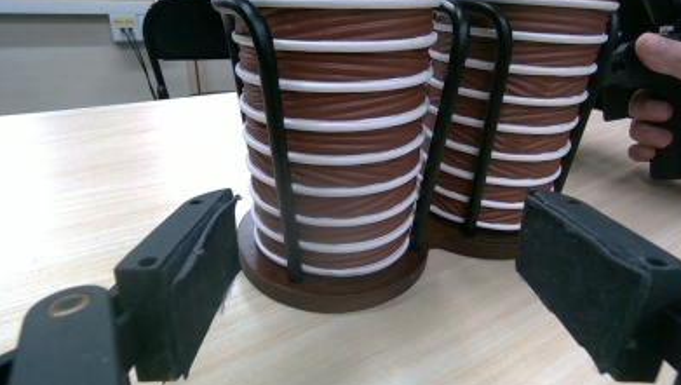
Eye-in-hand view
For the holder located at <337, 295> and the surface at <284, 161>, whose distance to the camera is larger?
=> holder located at <337, 295>
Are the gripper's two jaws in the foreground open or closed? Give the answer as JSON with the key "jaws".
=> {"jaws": "open"}
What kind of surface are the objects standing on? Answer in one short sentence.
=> They are on a light wood-grain table.
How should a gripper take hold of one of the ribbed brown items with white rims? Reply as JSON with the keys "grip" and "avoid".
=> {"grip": "gently, with light pressure", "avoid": "squeezing hard enough to crush it"}
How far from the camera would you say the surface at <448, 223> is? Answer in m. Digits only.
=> 0.220
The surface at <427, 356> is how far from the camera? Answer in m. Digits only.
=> 0.155
